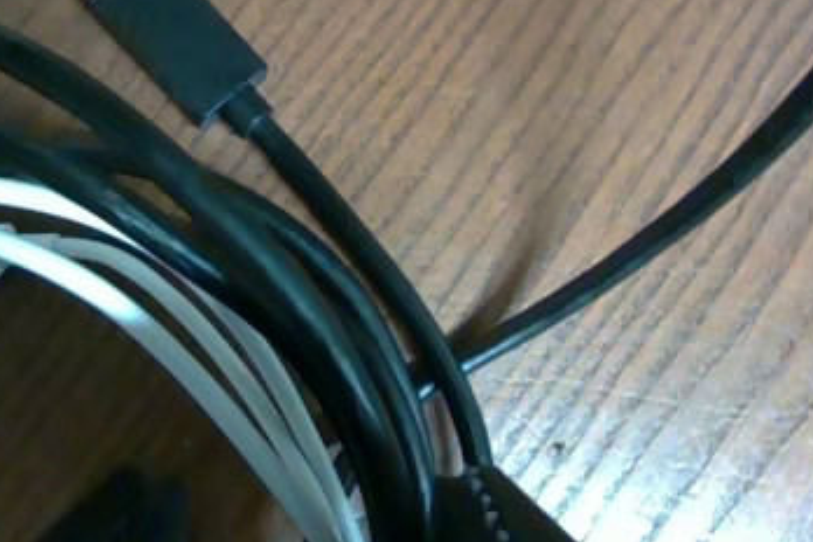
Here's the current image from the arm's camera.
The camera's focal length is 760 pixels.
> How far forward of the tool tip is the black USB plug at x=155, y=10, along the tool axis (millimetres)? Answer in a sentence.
The gripper's remaining advance to be level with the black USB plug at x=155, y=10 is 60 mm.
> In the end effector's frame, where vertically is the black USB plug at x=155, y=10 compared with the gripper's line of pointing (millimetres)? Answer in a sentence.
In the wrist camera image, the vertical offset of the black USB plug at x=155, y=10 from the gripper's pointing line is 51 mm up.
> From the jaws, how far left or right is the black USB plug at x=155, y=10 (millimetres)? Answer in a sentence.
The side-to-side move that centers the gripper on the black USB plug at x=155, y=10 is 25 mm left.
